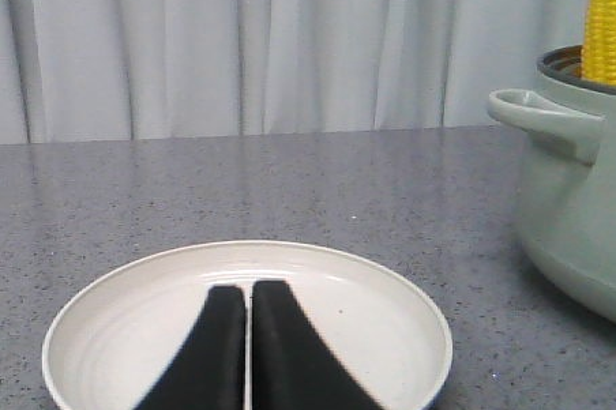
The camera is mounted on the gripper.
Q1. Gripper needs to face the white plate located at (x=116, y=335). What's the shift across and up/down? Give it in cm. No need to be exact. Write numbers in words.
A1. six centimetres to the left, then fifteen centimetres down

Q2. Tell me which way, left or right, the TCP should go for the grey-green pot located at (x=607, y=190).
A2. right

